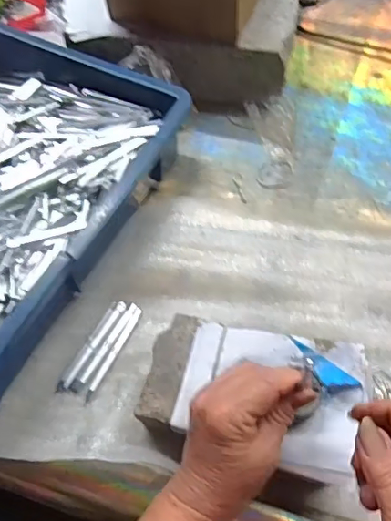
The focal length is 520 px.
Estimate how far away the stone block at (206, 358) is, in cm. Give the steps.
Opposite edges: (144, 382), (356, 424)
Actual size ≈ 16.9 cm
Size in pixels = √((356 - 144)² + (424 - 382)²) = 216 px
Distance = focal length · actual size / size in pixels = 520 · 16.9 / 216 = 40.7 cm
